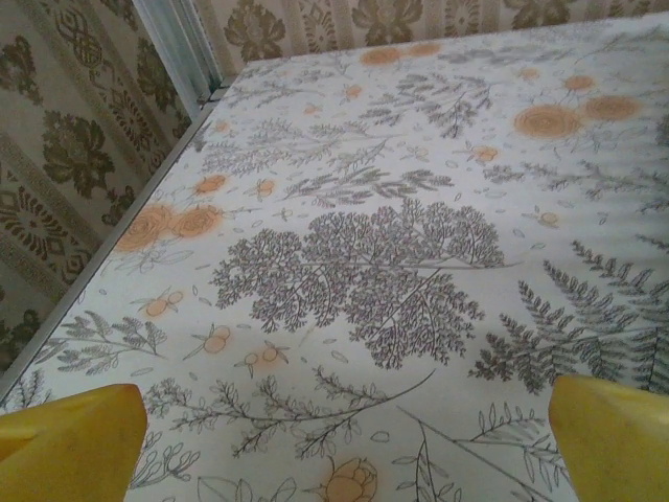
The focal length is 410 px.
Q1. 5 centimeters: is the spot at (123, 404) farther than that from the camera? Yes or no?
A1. yes

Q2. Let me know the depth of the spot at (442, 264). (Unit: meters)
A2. Looks like 0.21 meters.

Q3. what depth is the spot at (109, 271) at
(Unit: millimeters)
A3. About 249 millimeters.

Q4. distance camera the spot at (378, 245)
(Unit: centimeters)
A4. I'd say 22 centimeters.

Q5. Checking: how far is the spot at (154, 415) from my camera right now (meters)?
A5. Close to 0.18 meters.

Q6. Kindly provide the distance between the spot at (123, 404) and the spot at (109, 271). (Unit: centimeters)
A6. I'd say 19 centimeters.

